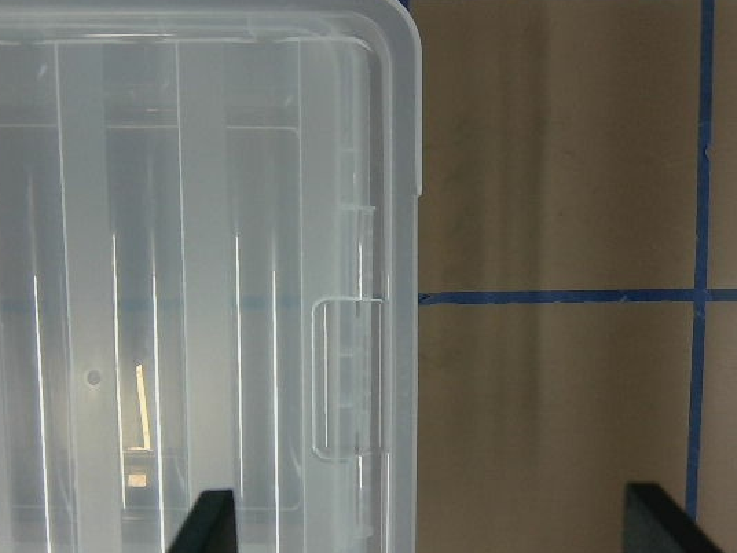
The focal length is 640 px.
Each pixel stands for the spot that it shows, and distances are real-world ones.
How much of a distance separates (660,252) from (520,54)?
0.193m

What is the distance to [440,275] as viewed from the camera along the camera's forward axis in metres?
0.509

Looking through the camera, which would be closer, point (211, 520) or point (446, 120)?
point (211, 520)

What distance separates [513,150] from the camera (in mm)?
497

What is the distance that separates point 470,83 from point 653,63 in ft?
0.471

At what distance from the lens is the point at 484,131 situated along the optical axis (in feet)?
1.626

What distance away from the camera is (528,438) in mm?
524

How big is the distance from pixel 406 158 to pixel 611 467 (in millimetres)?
343

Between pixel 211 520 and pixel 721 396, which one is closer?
pixel 211 520

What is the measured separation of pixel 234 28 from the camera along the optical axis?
1.107 ft

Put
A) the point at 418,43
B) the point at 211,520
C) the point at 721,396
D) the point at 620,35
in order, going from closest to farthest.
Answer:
1. the point at 211,520
2. the point at 418,43
3. the point at 620,35
4. the point at 721,396

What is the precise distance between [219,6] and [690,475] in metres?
0.501

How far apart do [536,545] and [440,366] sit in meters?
0.175

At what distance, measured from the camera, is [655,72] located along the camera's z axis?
48.8 centimetres

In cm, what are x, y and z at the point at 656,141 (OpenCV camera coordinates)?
(22.7, -10.7, 49.5)

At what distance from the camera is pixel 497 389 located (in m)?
0.519

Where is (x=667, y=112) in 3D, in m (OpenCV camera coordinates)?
(0.235, -0.129, 0.492)

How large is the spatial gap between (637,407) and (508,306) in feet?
0.451

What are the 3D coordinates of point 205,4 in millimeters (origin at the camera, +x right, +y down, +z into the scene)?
(-81, -135, 314)

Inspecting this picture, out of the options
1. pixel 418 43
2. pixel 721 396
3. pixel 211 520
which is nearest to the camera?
pixel 211 520

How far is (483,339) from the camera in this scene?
515mm

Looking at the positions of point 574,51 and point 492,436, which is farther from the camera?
point 492,436

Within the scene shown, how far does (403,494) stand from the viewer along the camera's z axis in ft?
1.133
